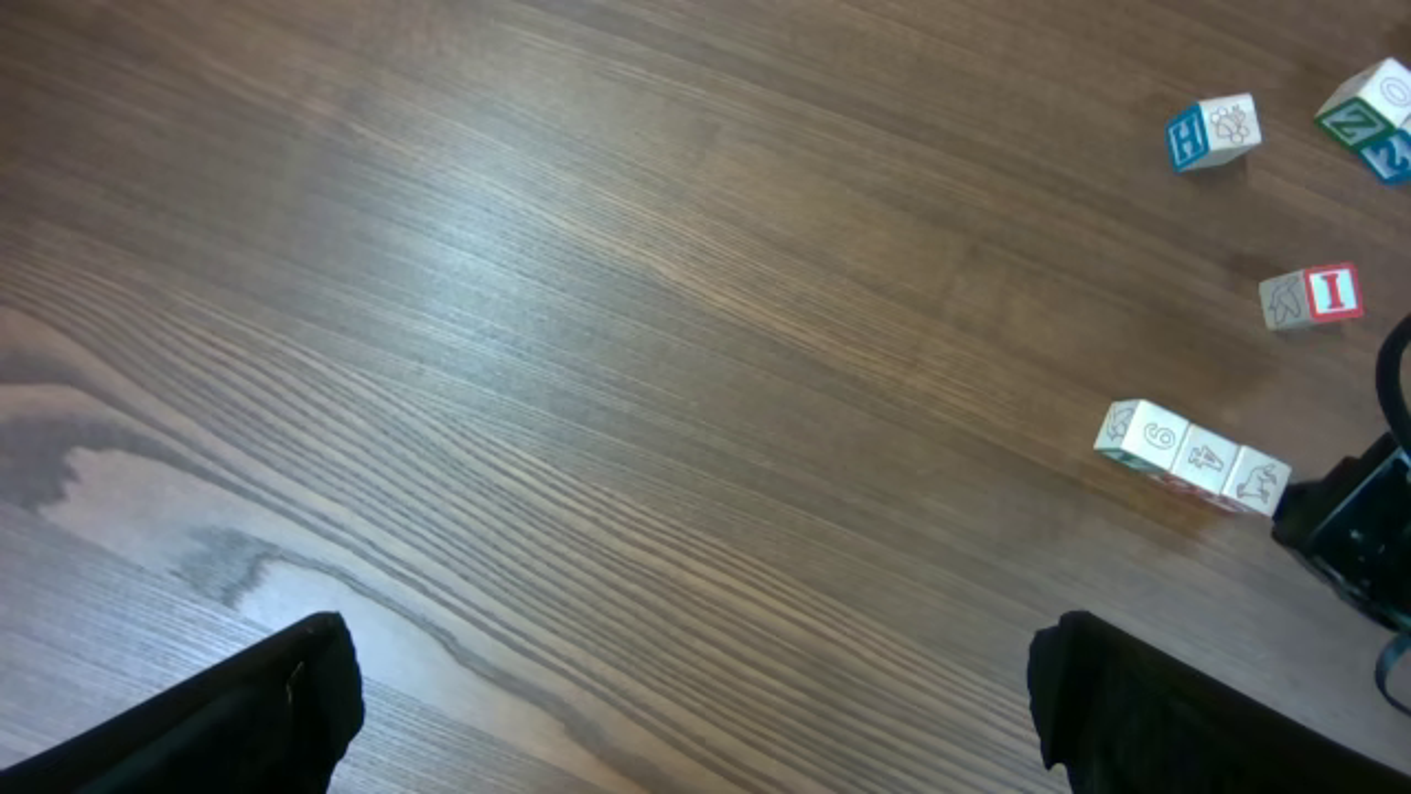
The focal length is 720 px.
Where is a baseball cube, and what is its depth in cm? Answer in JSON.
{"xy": [1213, 133], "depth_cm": 40.0}
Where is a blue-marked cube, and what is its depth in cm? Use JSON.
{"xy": [1363, 111], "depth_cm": 40.9}
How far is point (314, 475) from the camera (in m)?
0.407
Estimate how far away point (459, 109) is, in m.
0.427
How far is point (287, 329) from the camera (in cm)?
41.4
